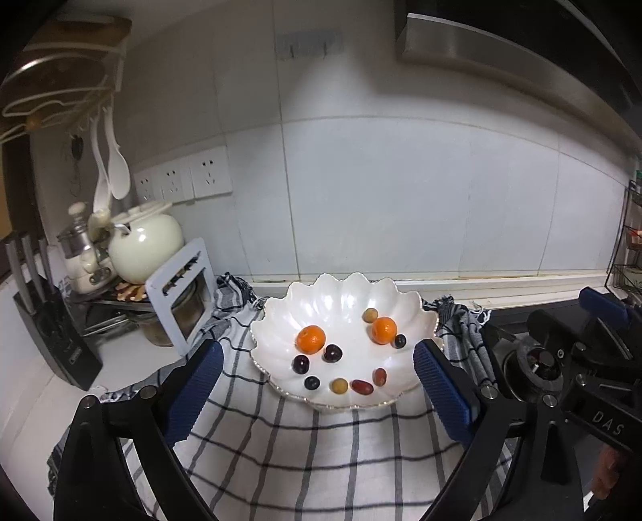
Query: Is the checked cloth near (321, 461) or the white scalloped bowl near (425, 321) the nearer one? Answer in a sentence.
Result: Depth-wise, of the checked cloth near (321, 461) and the white scalloped bowl near (425, 321), the nearer is the checked cloth.
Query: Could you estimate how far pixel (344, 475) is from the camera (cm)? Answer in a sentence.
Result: In this image, the depth of pixel (344, 475) is roughly 21.3 cm.
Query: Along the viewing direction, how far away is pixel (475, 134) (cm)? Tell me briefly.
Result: The scene depth at pixel (475, 134) is 32.2 cm.
